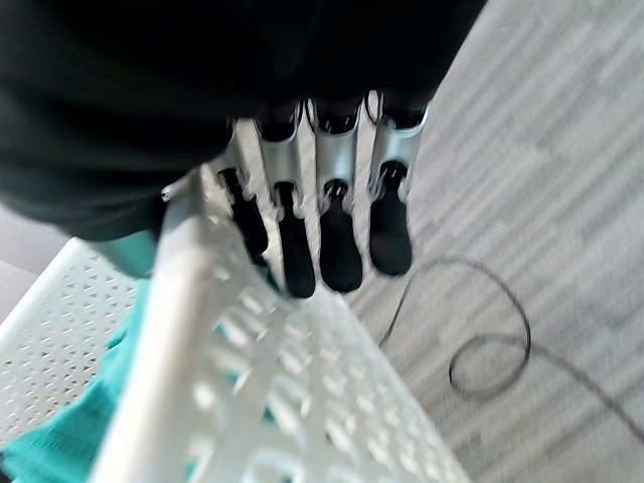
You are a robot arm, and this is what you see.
depth offset the point at (510,307) relative to the point at (107,380)	0.53 m
depth offset the point at (580,314) relative to the point at (181,214)	0.51 m
depth offset the point at (546,410) relative to the point at (417,102)	0.48 m
true distance the point at (181,214) to the point at (328,341)	0.07 m
the point at (328,341) distance from viewpoint	0.12 m
